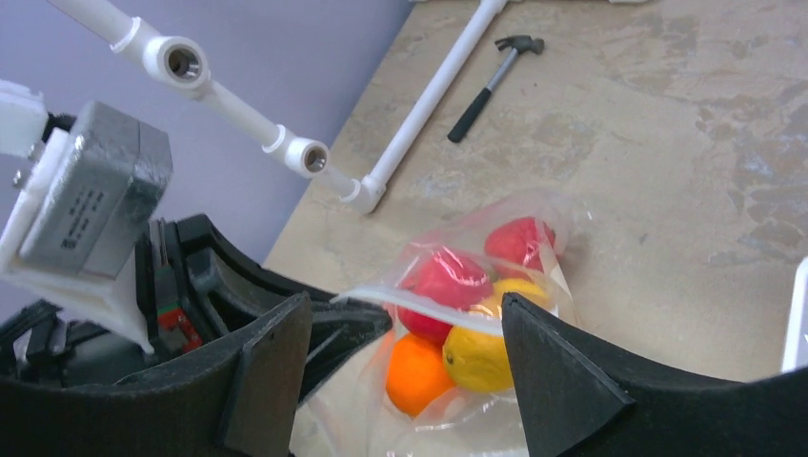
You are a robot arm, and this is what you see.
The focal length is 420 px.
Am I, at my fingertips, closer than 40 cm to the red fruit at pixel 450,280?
yes
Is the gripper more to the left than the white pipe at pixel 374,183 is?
no
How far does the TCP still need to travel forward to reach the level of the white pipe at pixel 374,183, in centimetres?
33.9 cm
